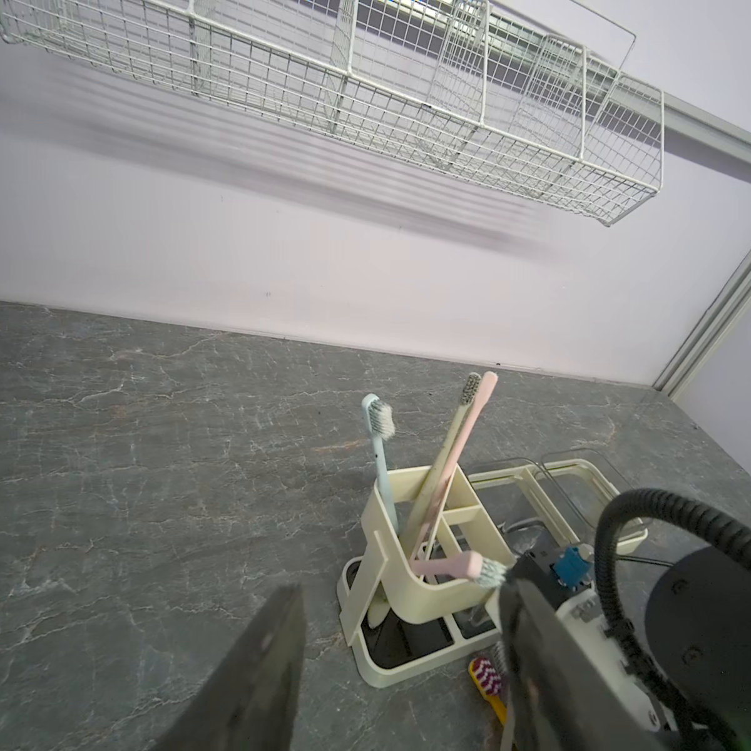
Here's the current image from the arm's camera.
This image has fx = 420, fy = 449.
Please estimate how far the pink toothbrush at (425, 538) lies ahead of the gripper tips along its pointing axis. 5.0 in
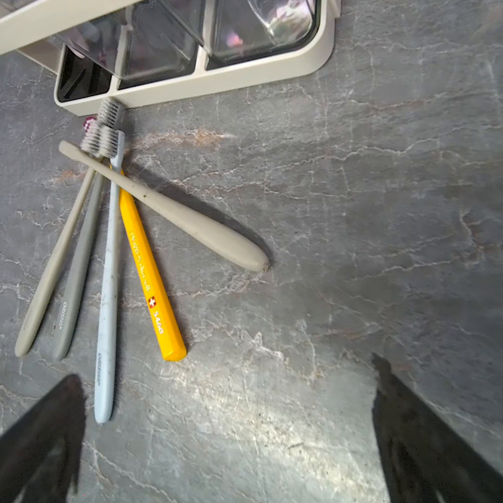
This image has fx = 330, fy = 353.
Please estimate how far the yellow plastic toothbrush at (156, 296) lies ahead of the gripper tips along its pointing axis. 3.9 in
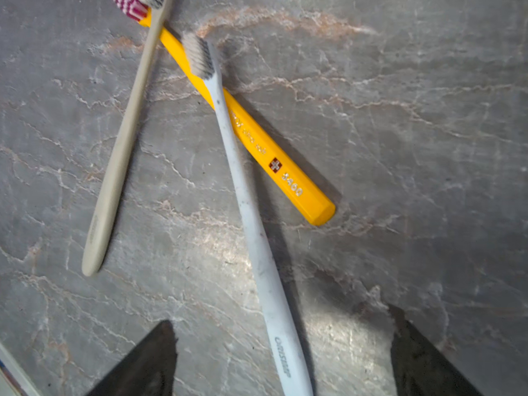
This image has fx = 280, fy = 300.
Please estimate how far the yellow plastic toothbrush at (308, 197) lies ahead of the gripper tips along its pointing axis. 1.9 in
